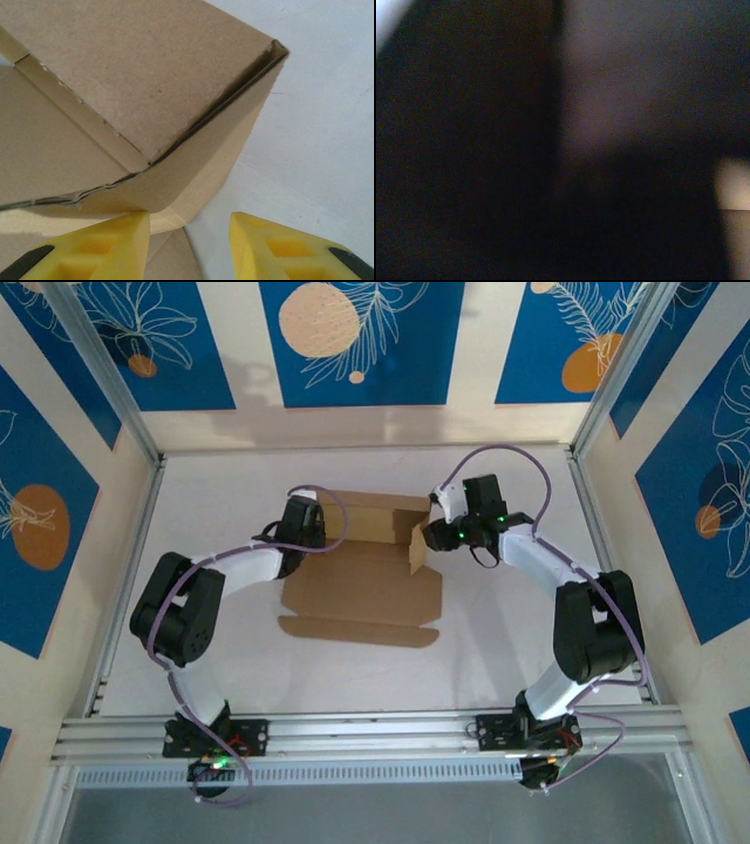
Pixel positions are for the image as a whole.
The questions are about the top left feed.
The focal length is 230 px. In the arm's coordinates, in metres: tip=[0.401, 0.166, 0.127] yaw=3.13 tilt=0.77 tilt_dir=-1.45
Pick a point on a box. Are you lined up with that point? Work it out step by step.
Box: at (145, 87)
Going straight down, the gripper lands at: (204, 215)
Error right in the picture ≈ -0.006 m
Error up in the picture ≈ 0.038 m
Picture right, in the arm's axes = (cos(yaw), sin(yaw)) = (cos(3.13), sin(3.13)) = (-1.000, 0.012)
Picture up, in the arm's axes = (-sin(yaw), cos(yaw)) = (-0.012, -1.000)
Move = error right × picture right + error up × picture up = -0.006 × (-1.000, 0.012) + 0.038 × (-0.012, -1.000) = (0.006, -0.038) m
New position = tip + move = (0.401, 0.166) + (0.006, -0.038) = (0.407, 0.128) m
Distance to move = √(0.006² + (-0.038)²) = 0.038 m
Lined up (within 0.02 m)? 0.038 ≥ 0.02, so no
